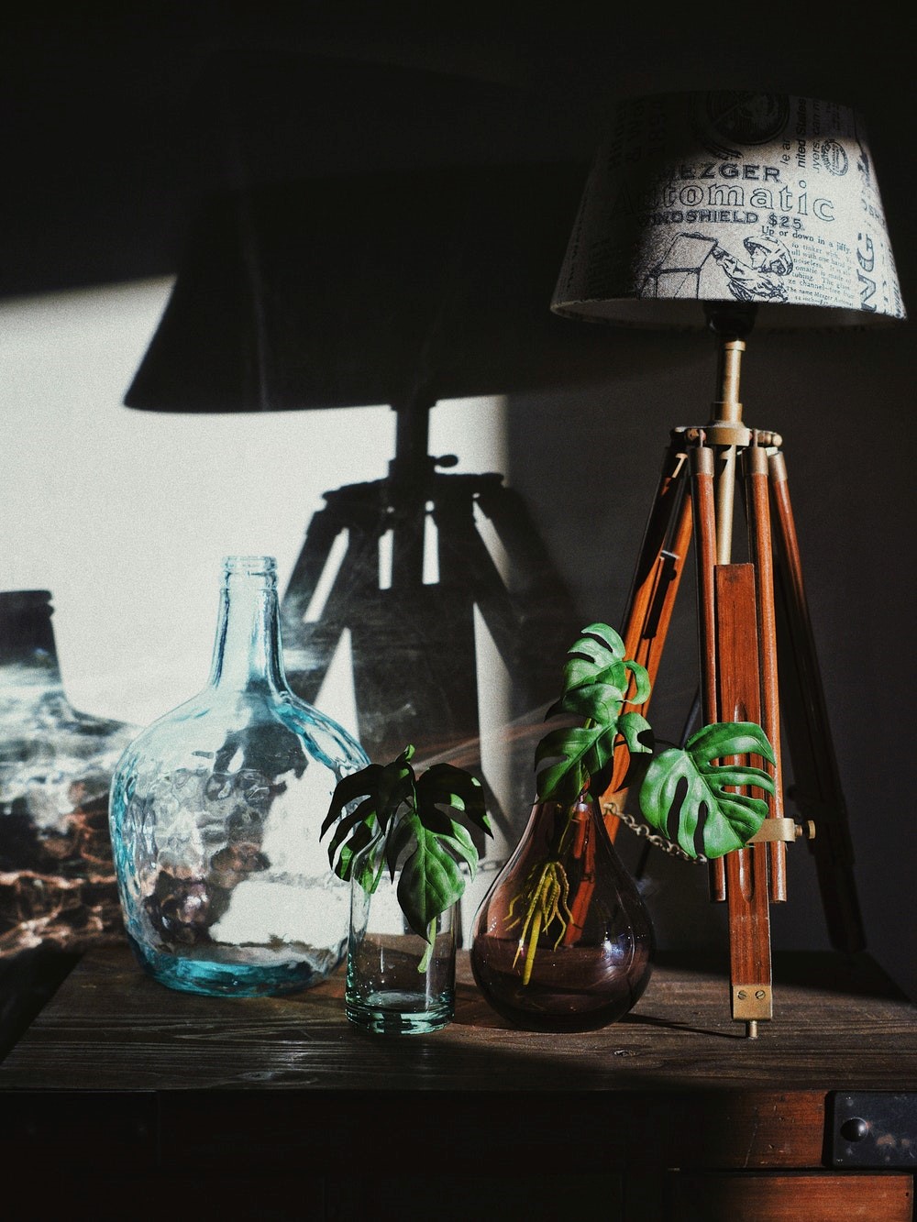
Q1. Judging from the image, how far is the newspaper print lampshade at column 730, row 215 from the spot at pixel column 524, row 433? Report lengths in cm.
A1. 29.6 cm

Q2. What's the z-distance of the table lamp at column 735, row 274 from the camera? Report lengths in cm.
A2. 121.7 cm

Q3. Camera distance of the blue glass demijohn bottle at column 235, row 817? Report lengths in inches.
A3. 51.7 in

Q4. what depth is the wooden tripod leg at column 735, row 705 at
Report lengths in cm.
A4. 125.9 cm

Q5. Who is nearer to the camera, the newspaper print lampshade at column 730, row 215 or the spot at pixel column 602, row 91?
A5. The newspaper print lampshade at column 730, row 215

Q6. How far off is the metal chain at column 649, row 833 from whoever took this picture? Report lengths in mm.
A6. 1385 mm

